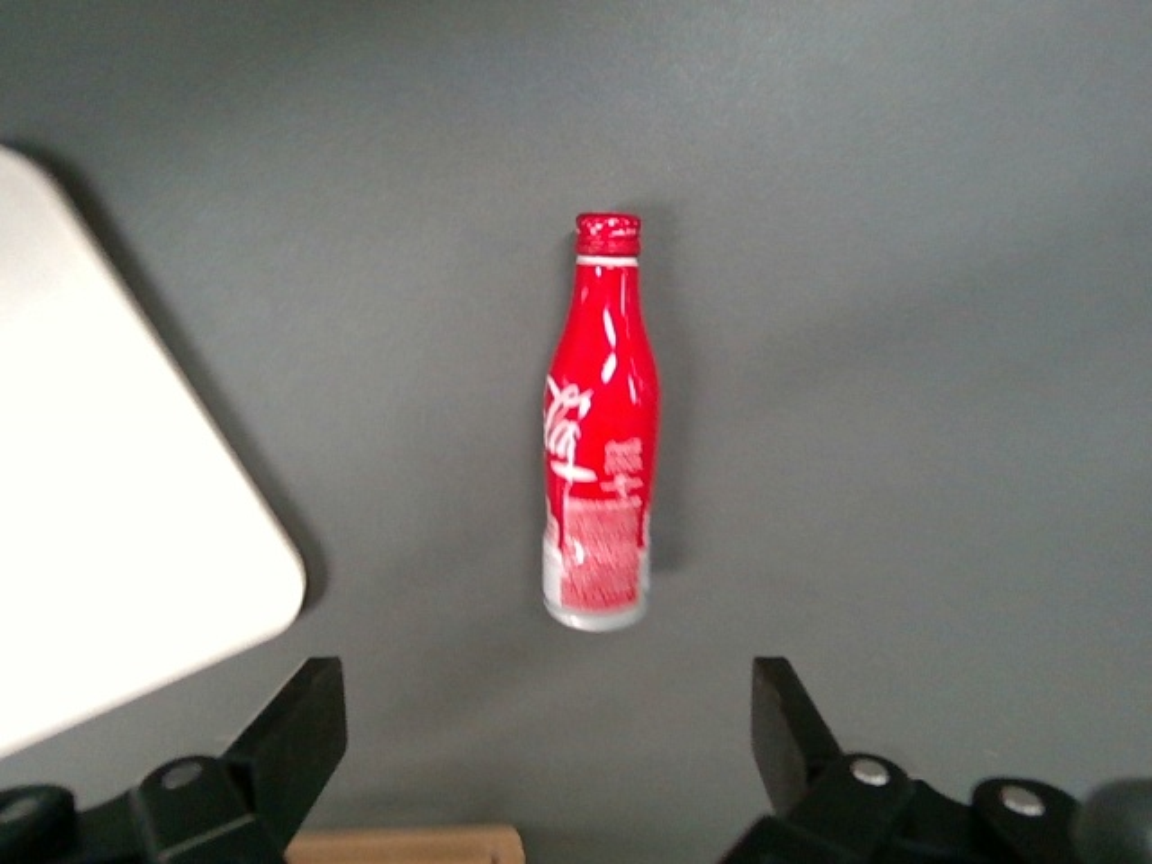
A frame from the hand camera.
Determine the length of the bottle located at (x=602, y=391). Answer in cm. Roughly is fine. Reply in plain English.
The longest side of the bottle located at (x=602, y=391) is approximately 18 centimetres.
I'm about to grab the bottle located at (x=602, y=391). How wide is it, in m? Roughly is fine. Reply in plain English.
A grasp on the bottle located at (x=602, y=391) requires a jaw opening of about 0.05 metres.
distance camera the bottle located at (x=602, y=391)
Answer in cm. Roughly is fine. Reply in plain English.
Relative to the camera, the bottle located at (x=602, y=391) sits at a depth of 29 centimetres.
